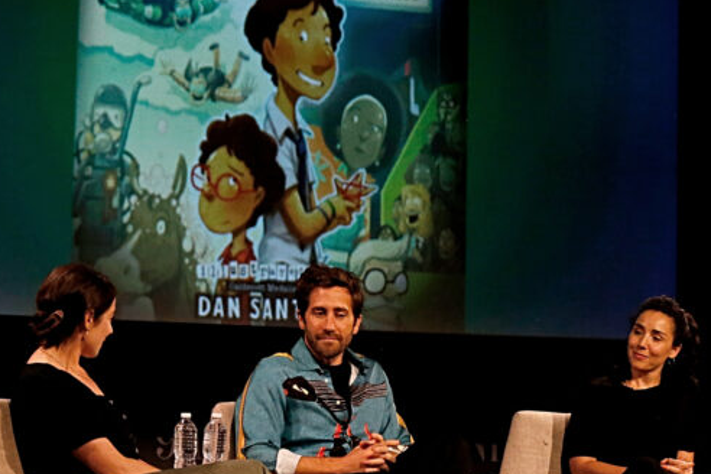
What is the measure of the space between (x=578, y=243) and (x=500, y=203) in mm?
402

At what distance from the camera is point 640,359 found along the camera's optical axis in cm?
491

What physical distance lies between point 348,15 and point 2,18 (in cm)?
135

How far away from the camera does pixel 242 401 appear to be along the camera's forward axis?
4.50m

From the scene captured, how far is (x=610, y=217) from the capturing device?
22.5 feet

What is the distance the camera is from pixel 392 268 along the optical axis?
645 cm

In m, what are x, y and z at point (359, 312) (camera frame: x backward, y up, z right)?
(-4.60, -0.21, 0.01)

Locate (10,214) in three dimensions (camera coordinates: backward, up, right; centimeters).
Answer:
(-589, 8, -123)

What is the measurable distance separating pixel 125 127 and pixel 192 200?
370 millimetres

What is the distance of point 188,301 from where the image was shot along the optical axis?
6.14m

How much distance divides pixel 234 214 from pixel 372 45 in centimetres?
88

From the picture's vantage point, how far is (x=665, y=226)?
22.9ft

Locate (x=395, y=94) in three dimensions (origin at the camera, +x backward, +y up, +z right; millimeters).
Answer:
(-6471, 562, 157)

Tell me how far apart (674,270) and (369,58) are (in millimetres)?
1639

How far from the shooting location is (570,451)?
4.97 metres

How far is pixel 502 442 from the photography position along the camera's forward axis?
267 inches

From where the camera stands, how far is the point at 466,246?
6.58 meters

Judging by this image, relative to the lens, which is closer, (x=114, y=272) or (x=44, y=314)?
(x=44, y=314)

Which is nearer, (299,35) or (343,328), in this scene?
(343,328)

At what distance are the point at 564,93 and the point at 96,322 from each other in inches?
132
